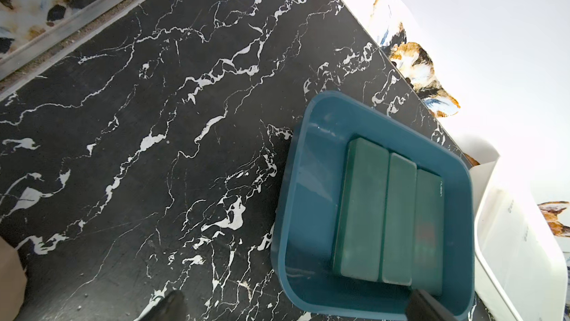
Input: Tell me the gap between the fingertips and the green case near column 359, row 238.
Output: 253 mm
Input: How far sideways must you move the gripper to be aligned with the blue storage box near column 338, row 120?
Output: right 59 mm
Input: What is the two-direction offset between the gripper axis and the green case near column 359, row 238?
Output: right 87 mm; down 140 mm
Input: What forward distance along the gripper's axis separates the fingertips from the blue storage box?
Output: 274 mm
